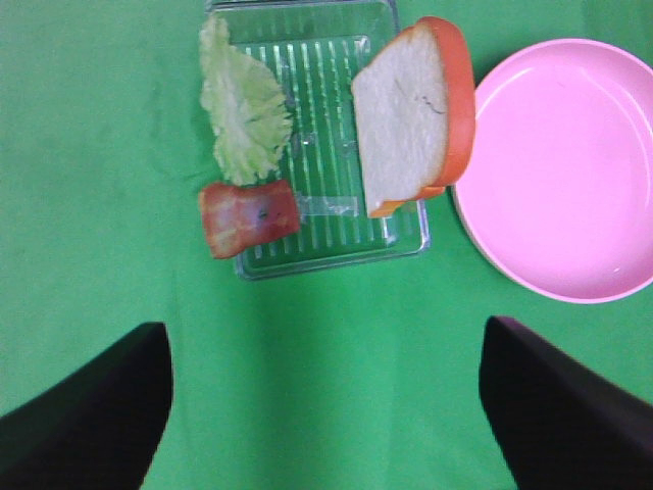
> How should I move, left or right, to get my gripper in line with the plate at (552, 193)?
Measured against the claw, the plate at (552, 193) lies right.
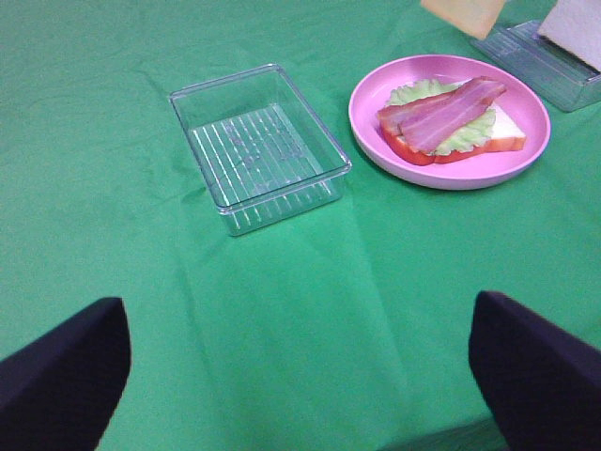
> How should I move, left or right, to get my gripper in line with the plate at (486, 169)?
Measured against the claw, the plate at (486, 169) lies right.
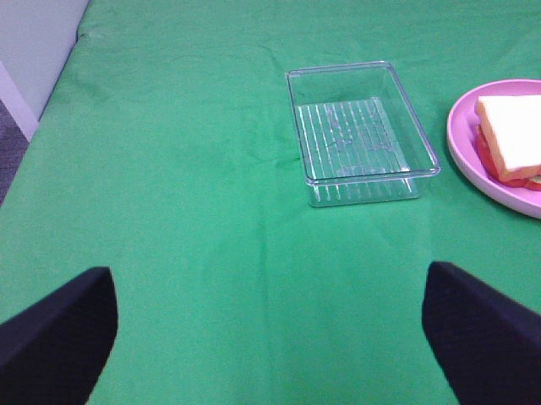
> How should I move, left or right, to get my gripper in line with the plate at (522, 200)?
Measured against the claw, the plate at (522, 200) lies right.
